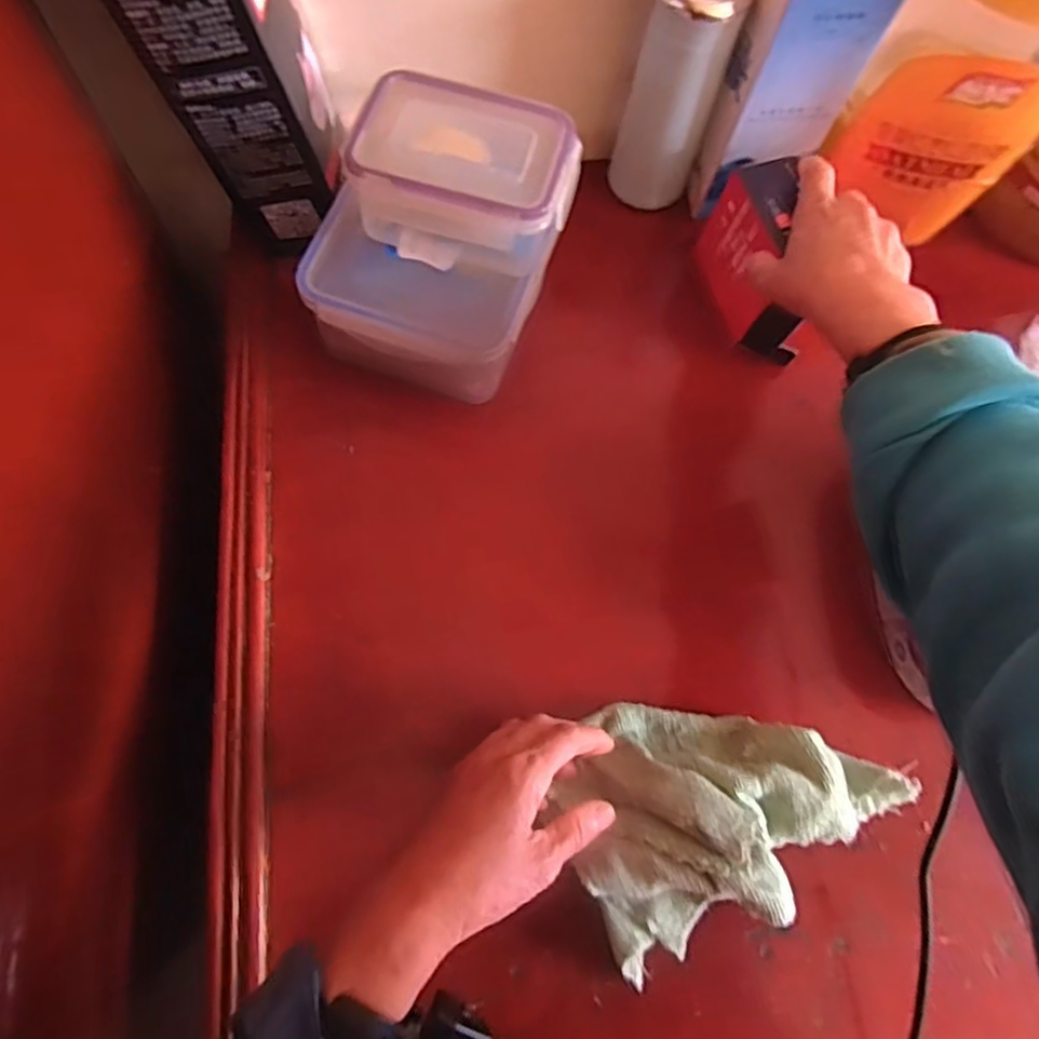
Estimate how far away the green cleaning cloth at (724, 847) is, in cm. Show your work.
Endpoints: (549, 797), (919, 797)
Actual span ≈ 21.4 cm
Span in pixels = 919 - 549 = 370 px
Focal length ≈ 700 px
Depth = focal length · actual span / span in pixels = 700 · 21.4 / 370 = 40.5 cm
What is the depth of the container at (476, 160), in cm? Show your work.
Endpoints: (345, 150), (571, 207)
Actual span ≈ 14.4 cm
Span in pixels = √((571 - 345)² + (207 - 150)²) = 233 px
Depth = focal length · actual span / span in pixels = 700 · 14.4 / 233 = 43.3 cm
